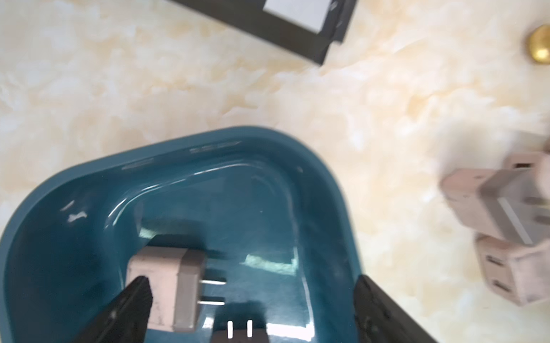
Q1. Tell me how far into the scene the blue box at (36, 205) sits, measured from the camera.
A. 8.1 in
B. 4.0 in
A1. B

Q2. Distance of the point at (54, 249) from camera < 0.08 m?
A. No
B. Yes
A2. A

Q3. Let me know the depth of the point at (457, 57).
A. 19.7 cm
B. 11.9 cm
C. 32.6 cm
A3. A

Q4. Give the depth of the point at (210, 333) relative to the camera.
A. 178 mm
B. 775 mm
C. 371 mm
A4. A

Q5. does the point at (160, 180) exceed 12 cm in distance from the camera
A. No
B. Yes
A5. B

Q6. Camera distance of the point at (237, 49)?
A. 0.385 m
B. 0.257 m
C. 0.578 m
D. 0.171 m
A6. D

